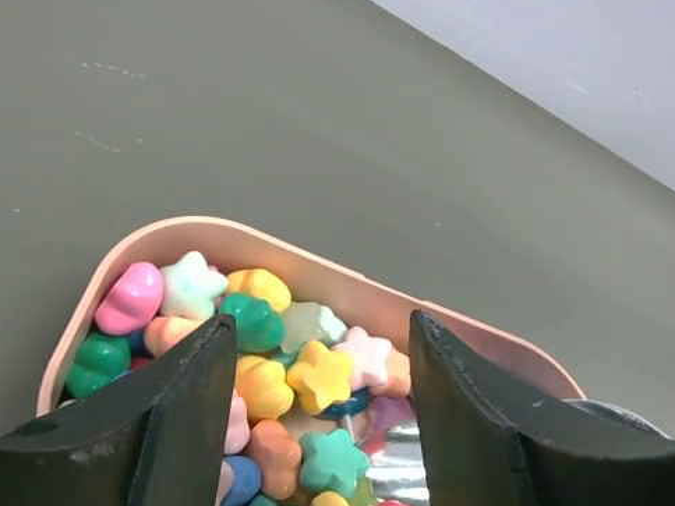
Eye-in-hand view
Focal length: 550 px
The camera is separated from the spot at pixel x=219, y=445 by 123 mm.
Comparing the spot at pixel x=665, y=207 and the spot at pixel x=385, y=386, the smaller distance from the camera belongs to the spot at pixel x=385, y=386.
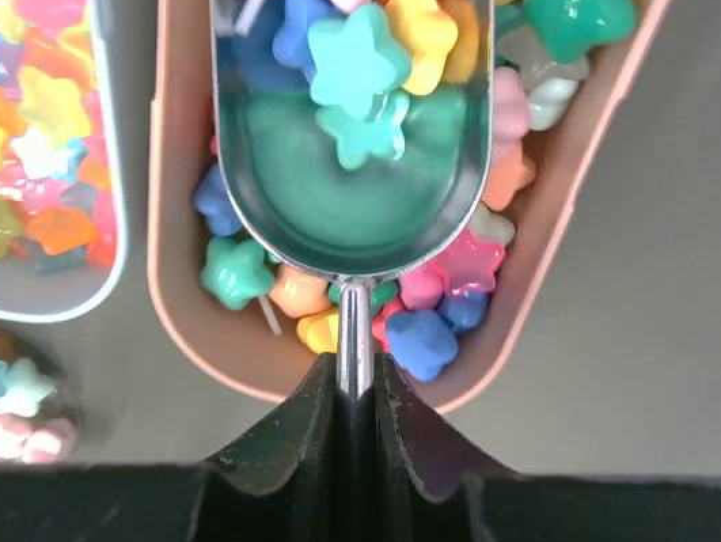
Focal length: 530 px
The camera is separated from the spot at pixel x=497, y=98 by 127 mm.
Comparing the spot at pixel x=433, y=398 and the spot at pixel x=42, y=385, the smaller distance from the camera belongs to the spot at pixel x=433, y=398.
